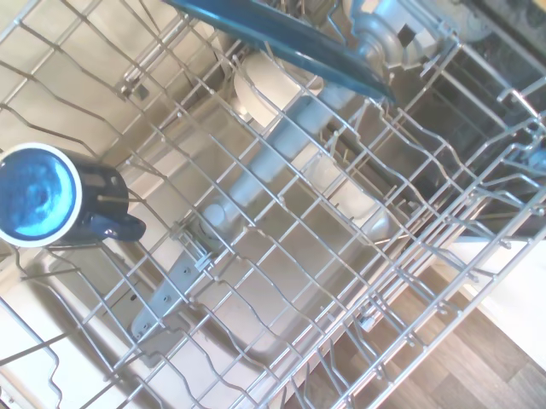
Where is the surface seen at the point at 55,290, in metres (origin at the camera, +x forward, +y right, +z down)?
(0.725, -0.317, 0.116)

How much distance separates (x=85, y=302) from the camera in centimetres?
72.9

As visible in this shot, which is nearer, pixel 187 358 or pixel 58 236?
pixel 58 236

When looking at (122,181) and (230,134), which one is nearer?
(122,181)

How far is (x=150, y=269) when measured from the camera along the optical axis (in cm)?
74.7

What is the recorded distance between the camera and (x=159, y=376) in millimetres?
732

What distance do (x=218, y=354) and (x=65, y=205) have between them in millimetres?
406

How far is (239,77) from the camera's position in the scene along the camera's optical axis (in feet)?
2.43

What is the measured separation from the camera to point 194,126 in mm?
794

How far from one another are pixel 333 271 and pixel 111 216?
0.41 metres

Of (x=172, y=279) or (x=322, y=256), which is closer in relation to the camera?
(x=172, y=279)

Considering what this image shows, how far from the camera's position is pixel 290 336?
29.77 inches

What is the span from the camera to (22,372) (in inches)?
28.41

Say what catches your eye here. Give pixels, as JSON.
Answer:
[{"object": "grey wire rack", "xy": [281, 255]}]

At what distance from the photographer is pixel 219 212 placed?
509 millimetres

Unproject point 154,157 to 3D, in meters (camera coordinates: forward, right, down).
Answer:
(0.793, -0.194, -0.078)

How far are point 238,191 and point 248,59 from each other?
0.30 meters

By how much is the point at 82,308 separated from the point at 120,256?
3.42 inches
